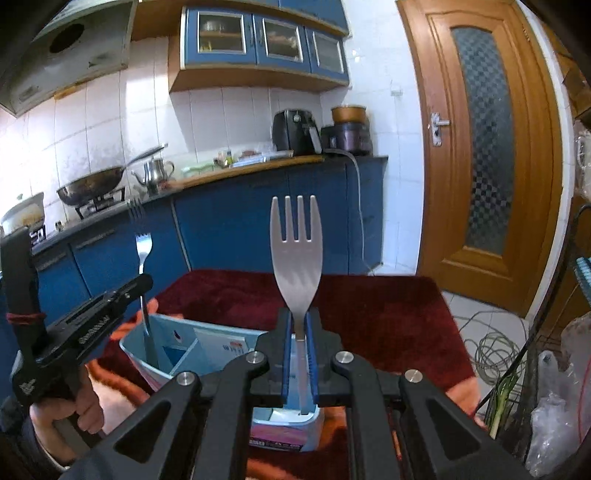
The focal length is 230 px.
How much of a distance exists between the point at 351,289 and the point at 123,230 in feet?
2.117

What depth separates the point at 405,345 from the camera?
259 mm

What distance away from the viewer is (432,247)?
115.7cm

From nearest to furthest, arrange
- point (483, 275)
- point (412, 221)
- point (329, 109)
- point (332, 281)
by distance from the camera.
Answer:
point (332, 281), point (483, 275), point (412, 221), point (329, 109)

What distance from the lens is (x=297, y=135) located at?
1.042m

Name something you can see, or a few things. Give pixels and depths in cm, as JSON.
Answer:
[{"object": "dark red plush cloth", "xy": [388, 314], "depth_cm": 31.8}, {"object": "spork", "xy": [296, 251], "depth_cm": 12.5}, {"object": "pale blue divided holder", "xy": [207, 351], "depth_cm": 19.9}]

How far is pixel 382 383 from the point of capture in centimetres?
7.2

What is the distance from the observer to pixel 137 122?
2.537 feet

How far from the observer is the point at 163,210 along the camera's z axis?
60.4cm

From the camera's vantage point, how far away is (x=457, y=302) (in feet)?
3.527

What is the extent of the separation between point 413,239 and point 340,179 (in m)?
0.668

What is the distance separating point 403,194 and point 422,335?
48.49 inches

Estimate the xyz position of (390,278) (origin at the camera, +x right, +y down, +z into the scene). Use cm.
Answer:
(18.0, 4.3, 40.2)

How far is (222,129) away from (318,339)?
4.268ft

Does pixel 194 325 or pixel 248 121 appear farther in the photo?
pixel 248 121

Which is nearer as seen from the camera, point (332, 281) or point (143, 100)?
point (332, 281)

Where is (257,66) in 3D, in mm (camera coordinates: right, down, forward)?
(-183, -906, 785)

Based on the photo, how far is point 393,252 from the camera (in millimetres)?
1494
